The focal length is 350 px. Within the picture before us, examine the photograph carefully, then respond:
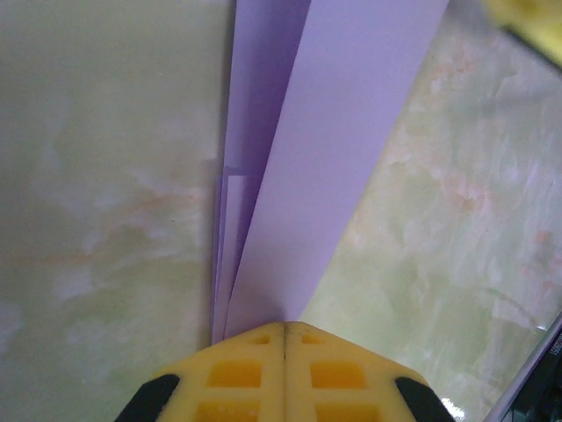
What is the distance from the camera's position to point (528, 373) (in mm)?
287

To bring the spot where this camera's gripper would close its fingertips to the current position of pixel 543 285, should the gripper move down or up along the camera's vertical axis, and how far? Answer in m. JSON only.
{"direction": "down", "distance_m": 0.030}

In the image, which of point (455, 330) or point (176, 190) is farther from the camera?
point (455, 330)

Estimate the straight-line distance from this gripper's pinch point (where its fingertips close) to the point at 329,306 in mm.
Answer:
18

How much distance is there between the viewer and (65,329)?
0.06 meters

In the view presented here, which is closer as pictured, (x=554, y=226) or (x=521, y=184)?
(x=521, y=184)

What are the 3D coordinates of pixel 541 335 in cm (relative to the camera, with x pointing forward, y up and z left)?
(29.6, -10.8, -22.6)

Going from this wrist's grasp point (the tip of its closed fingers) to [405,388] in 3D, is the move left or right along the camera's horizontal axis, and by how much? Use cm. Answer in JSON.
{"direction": "right", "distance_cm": 2.1}

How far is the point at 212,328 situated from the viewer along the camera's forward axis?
0.265ft

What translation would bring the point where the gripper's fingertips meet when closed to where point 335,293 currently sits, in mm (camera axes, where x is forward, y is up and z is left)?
(13, 4, -16)

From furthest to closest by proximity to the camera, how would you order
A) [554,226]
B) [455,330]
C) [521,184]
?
[554,226] > [521,184] > [455,330]

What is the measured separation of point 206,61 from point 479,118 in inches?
5.19

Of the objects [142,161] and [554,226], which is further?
[554,226]

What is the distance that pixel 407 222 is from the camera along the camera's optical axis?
127 millimetres

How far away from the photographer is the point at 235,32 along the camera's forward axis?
0.234ft

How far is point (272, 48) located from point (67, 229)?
5.4 cm

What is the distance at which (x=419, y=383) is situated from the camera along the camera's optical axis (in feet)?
0.20

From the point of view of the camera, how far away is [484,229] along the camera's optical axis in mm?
176

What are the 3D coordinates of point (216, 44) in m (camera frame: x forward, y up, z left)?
(0.070, 0.034, 0.013)

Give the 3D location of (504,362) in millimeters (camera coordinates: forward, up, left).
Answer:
(240, -107, -157)

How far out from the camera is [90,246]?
6.1 centimetres

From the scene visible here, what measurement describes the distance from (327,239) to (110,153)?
5.8 cm

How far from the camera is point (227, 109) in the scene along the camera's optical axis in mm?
74

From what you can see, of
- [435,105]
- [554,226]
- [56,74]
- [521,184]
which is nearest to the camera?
[56,74]

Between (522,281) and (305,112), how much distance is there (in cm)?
23.2

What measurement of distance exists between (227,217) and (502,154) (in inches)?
6.34
